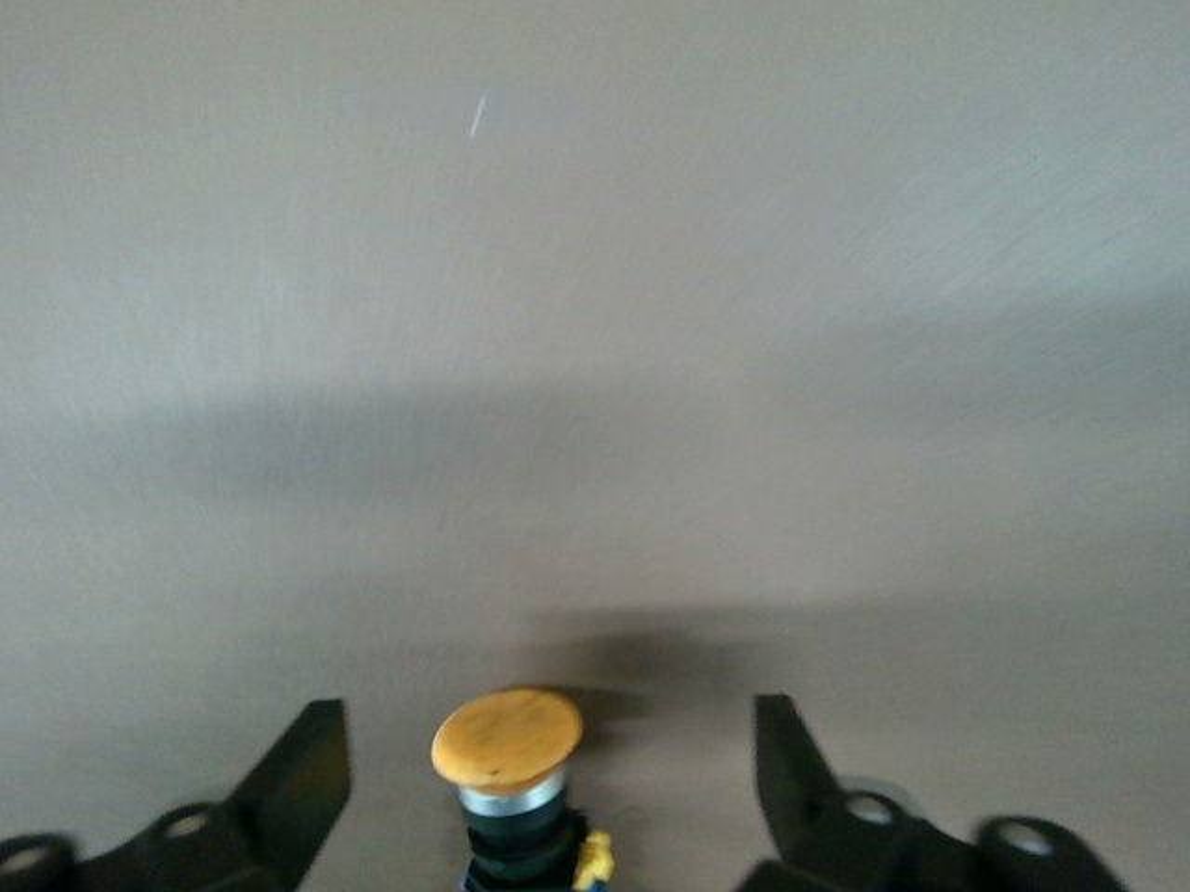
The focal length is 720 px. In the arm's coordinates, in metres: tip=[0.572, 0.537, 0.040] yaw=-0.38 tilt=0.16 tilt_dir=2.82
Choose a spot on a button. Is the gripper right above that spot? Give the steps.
Button: pixel (506, 742)
Going straight down, the gripper lands at: (579, 649)
Gap right in the picture ~ -0.015 m
Gap up in the picture ~ -0.017 m
Picture right, in the arm's axes = (cos(yaw), sin(yaw)) = (cos(-0.38), sin(-0.38)) = (0.929, -0.371)
Picture up, in the arm's axes = (-sin(yaw), cos(yaw)) = (0.371, 0.929)
Move = gap right * picture right + gap up * picture up = -0.015 * (0.929, -0.371) + (-0.017) * (0.371, 0.929) = (-0.020, -0.010) m
Goal = tip + move = (0.572, 0.537) + (-0.020, -0.010) = (0.552, 0.527) m
Length of the move = sqrt((-0.020)**2 + (-0.010)**2) = 0.022 m
Lined up (within 0.02 m)? 0.022 >= 0.02, so no
